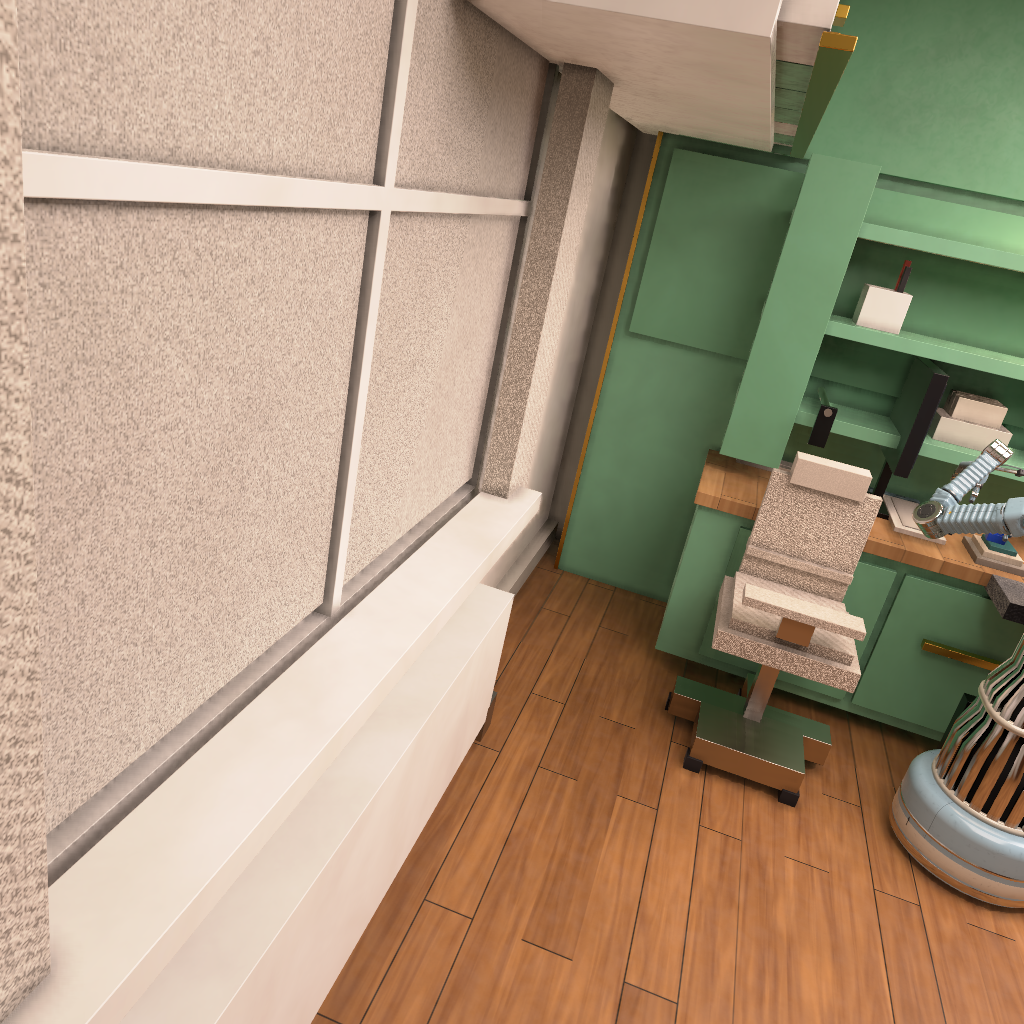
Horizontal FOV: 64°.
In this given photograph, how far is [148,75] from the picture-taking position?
30.68 inches

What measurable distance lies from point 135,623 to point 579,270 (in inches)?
100.54

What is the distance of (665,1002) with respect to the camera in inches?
75.10

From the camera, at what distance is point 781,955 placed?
6.874 ft

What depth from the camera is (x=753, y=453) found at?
3.15 m

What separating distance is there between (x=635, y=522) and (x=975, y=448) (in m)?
1.39

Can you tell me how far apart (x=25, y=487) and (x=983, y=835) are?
103.09 inches

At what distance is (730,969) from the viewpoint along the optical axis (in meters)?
2.03

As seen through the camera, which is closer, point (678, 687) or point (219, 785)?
point (219, 785)

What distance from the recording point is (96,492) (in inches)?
34.48

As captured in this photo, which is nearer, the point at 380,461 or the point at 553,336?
the point at 380,461

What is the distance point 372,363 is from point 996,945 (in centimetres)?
232.7

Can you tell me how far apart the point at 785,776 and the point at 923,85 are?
2.44m

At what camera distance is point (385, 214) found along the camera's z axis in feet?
4.26

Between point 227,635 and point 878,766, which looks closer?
point 227,635

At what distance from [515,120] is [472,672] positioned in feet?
4.35

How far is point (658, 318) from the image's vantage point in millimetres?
3375

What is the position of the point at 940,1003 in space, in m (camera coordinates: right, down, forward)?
(1.084, 1.244, 2.055)

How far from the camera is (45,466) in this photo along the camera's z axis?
0.80 meters

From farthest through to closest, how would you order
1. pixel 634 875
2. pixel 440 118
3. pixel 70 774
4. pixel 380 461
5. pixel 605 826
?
pixel 605 826 > pixel 634 875 > pixel 380 461 > pixel 440 118 > pixel 70 774

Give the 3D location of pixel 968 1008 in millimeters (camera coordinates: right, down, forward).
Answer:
(1157, 1258, 2057)

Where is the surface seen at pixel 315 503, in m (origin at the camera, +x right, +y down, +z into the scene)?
(-0.339, -0.015, 1.399)

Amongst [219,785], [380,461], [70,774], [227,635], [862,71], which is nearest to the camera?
[70,774]
